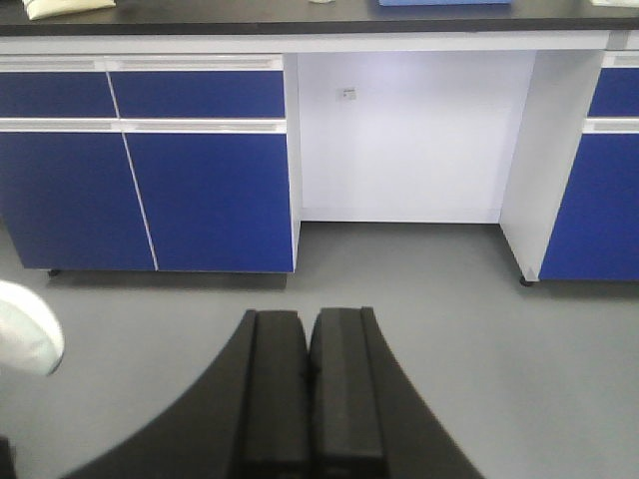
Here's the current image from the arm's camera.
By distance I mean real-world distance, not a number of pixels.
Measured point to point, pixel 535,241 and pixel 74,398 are 1.2 m apart.
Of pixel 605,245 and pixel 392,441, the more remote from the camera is pixel 605,245.
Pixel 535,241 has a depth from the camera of 1.3 m.
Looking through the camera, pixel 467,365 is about 1.2 m away.
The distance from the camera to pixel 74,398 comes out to 1.2 m.
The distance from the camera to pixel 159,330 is 1.3 m.
